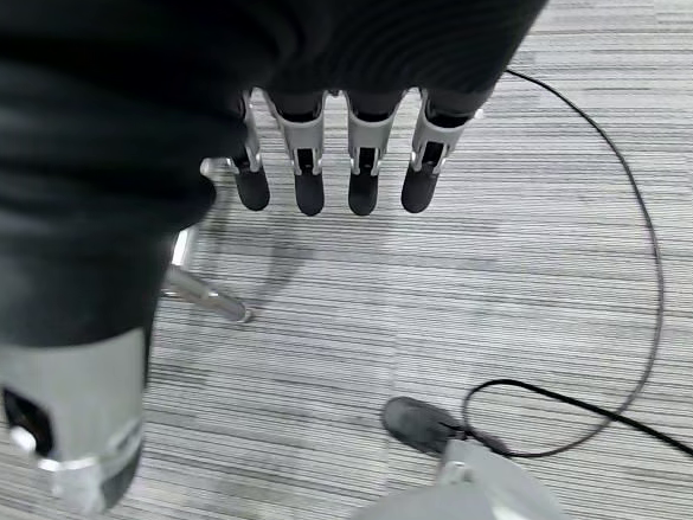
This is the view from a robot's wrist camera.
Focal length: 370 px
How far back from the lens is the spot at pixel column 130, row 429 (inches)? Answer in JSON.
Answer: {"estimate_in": 3.1}
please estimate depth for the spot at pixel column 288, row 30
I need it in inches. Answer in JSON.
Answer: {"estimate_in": 2.4}
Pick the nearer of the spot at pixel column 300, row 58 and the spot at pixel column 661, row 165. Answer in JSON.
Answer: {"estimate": "spot at pixel column 300, row 58"}
